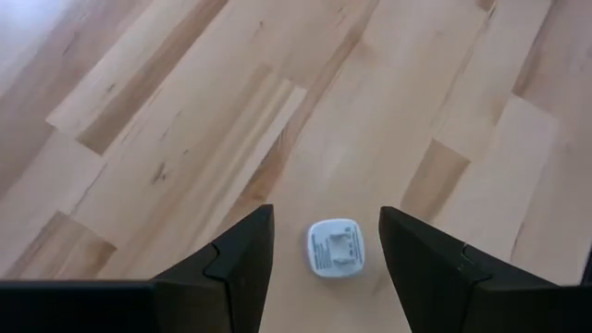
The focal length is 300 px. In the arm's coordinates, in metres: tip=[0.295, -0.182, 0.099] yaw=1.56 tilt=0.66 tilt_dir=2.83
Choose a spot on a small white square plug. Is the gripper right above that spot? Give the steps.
Small white square plug: pixel (335, 249)
Going straight down, the gripper lands at: (285, 235)
Error right in the image ≈ 0.020 m
Error up in the image ≈ -0.009 m
Image right, in the arm's axes = (cos(yaw), sin(yaw)) = (cos(1.56), sin(1.56)) = (0.011, 1.000)
Image up, in the arm's axes = (-sin(yaw), cos(yaw)) = (-1.000, 0.011)
Move = error right × image right + error up × image up = 0.020 × (0.011, 1.000) + (-0.009) × (-1.000, 0.011) = (0.009, 0.020) m
Target = tip + move = (0.295, -0.182) + (0.009, 0.020) = (0.304, -0.162) m
Length of the move = √(0.009² + 0.020²) = 0.022 m
Lined up (within 0.02 m)? 0.022 ≥ 0.02, so no
